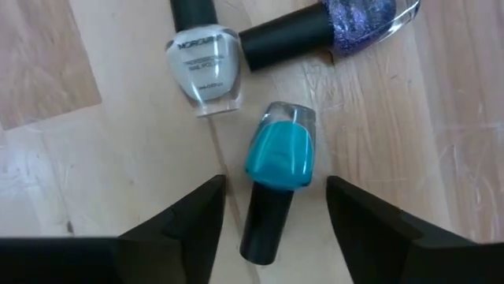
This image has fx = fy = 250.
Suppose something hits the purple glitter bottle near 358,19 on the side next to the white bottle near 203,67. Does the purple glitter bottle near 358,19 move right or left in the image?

right

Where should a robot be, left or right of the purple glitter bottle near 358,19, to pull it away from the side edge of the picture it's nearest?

left

